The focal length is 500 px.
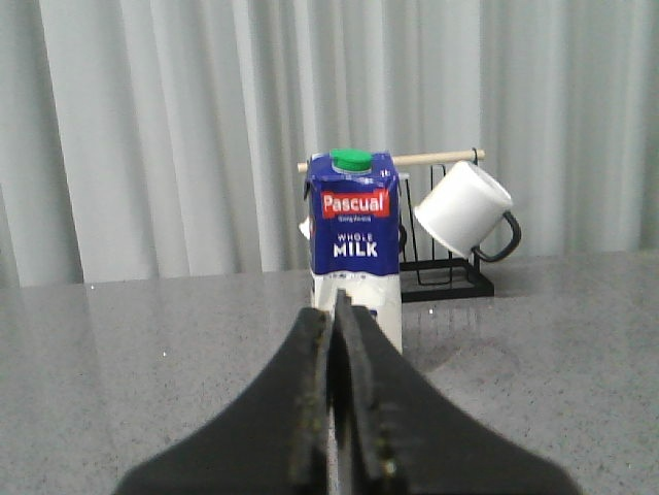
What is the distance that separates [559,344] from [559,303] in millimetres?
112

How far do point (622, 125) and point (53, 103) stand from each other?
2.880ft

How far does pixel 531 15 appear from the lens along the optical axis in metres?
0.742

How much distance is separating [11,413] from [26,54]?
557 mm

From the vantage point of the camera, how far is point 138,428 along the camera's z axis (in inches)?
16.50

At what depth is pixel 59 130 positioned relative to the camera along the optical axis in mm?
805

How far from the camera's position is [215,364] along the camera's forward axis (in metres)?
0.519

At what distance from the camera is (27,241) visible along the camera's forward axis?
845 millimetres

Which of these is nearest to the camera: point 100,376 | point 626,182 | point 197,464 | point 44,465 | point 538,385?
point 197,464

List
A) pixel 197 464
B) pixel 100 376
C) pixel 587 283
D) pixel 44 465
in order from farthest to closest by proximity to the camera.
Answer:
pixel 587 283
pixel 100 376
pixel 44 465
pixel 197 464

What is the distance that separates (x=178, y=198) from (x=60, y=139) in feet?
0.683

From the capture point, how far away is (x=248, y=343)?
56.3 centimetres

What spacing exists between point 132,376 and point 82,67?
49.5 cm

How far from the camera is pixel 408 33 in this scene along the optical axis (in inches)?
29.58

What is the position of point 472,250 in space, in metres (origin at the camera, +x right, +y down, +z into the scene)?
(0.175, 0.031, 0.624)

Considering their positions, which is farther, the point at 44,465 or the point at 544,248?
the point at 544,248

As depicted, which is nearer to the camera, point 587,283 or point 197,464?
point 197,464

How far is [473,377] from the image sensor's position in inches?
17.93

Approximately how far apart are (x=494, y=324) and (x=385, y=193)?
0.258m

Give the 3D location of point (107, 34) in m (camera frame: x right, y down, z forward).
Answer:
(-0.329, -0.280, 0.752)

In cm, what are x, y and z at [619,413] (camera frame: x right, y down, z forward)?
(22.0, 14.3, 38.8)

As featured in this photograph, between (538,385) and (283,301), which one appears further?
(283,301)

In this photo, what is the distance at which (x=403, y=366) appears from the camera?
8.7cm
